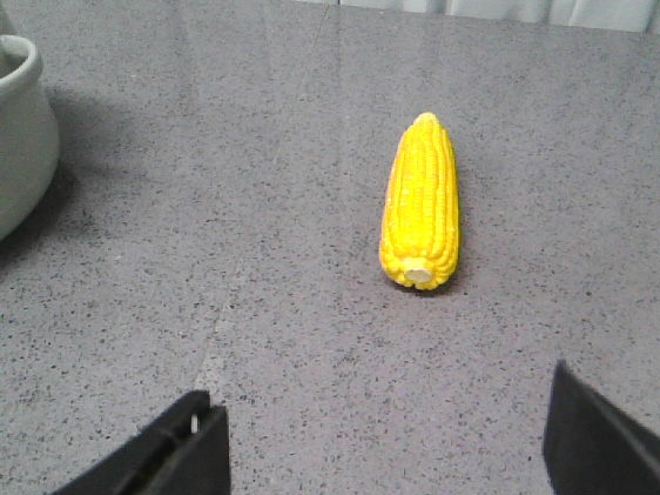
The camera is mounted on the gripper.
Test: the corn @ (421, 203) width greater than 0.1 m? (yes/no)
No

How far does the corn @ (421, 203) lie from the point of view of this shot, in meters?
0.376 m

